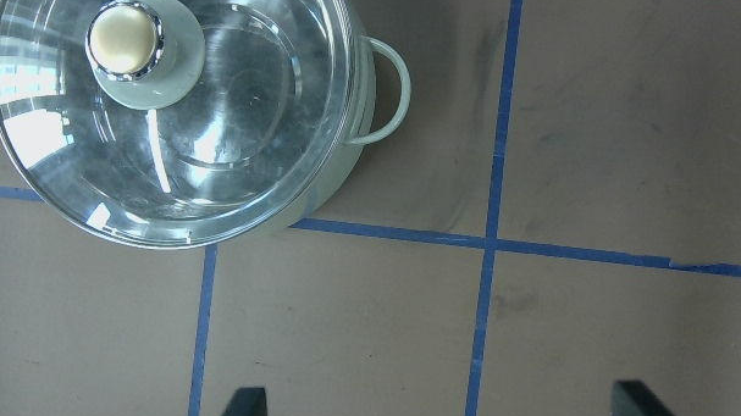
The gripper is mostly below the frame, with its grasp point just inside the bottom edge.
(1) Sideways move to line up with the lid, please. A rough figure will do.
Solution: Roughly 14cm to the left.
(2) In the robot's wrist image, does the tool tip move up or down to aim at the lid?
Solution: Up, in its own frame.
